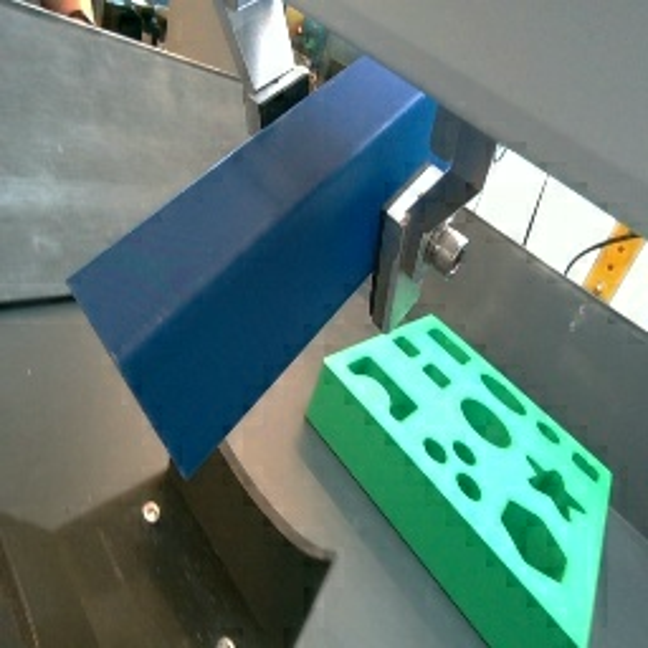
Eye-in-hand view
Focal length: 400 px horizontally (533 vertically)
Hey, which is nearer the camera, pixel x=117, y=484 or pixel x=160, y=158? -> Pretty sure it's pixel x=117, y=484.
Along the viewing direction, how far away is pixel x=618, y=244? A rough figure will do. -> 20 inches from the camera.
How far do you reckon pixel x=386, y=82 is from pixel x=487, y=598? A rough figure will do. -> Straight line: 11 inches.
